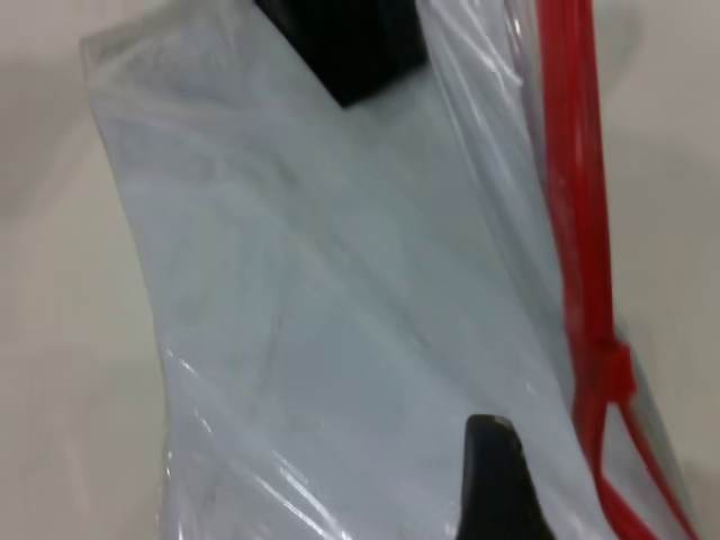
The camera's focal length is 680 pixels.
Seen from the camera, the slider seen at 608,371 lies at a depth of 26.1 centimeters.
Of the two, point 649,271 and point 43,282, the farther is point 43,282.
The distance from the camera to point 606,435 comes out to 25.8 centimeters.
The range from the camera to point 648,104 is 28.7 centimeters.
The distance from the camera to point 705,101 comes out to 28.0 centimeters.
Point 379,523 appears at a camera distance of 26.8 centimeters.
The photo places point 610,217 at a depth of 27.7 centimeters.
